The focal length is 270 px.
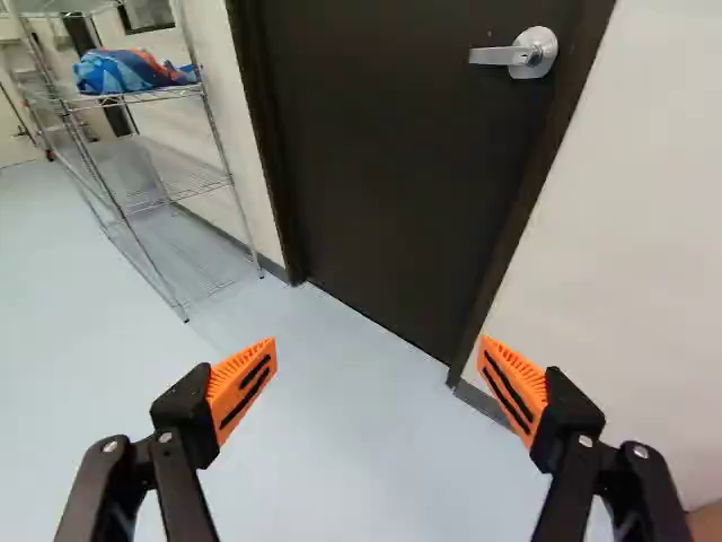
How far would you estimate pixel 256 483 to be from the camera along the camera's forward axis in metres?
0.78

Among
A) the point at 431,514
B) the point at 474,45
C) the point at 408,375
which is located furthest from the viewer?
the point at 408,375

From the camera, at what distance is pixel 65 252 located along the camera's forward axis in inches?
67.82

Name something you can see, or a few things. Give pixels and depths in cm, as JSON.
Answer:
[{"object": "lever", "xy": [507, 53], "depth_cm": 47.0}, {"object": "door", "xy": [385, 159], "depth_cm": 78.8}]

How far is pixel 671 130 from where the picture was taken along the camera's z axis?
1.196 feet

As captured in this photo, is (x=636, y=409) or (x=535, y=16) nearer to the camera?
(x=535, y=16)

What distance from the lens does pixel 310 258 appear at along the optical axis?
53.43 inches

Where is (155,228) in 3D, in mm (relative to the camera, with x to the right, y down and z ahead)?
(-1560, -391, 1939)

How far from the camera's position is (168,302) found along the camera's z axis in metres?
1.36

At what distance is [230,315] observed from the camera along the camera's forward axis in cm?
129.3

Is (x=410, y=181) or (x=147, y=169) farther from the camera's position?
(x=147, y=169)

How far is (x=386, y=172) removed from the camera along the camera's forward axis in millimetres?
808

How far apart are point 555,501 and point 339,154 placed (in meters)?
0.96

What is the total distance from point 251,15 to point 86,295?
1.58m

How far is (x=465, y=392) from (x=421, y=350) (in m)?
0.24

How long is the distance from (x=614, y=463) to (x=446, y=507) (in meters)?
0.86

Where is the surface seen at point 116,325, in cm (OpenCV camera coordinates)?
(-119.0, 20.4, 124.7)

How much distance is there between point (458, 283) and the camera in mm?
856
